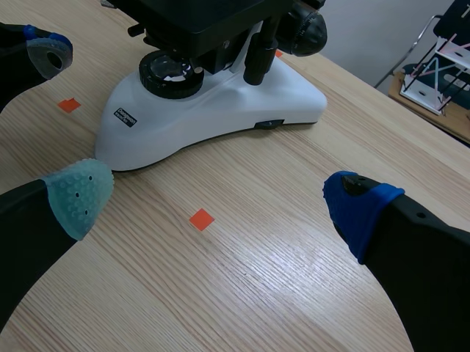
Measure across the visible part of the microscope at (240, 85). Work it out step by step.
Actual size ≈ 24.1 cm
Edges: (117, 85), (312, 85)
Size in the image = 312 - 117 = 195 px
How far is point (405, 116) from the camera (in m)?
0.47
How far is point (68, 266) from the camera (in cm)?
25.4
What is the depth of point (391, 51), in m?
1.27
